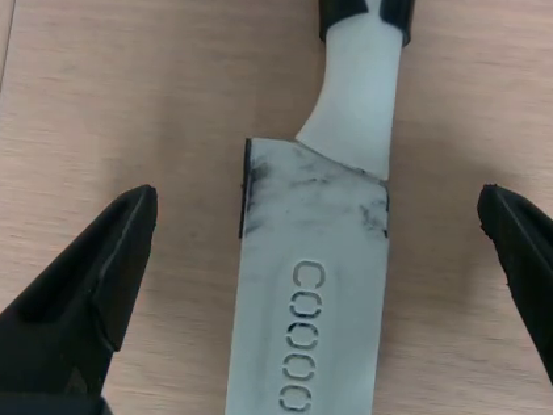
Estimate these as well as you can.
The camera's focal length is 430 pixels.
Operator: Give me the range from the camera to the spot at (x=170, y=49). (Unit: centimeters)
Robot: 14.5 cm
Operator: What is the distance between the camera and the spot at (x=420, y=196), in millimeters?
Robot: 138 mm
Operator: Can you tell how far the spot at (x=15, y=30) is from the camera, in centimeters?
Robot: 14.7 cm
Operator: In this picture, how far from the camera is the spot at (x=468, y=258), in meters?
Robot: 0.137 m
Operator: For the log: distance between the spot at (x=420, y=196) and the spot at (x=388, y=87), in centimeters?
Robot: 3.7 cm
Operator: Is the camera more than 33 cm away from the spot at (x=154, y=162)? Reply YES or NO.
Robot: NO
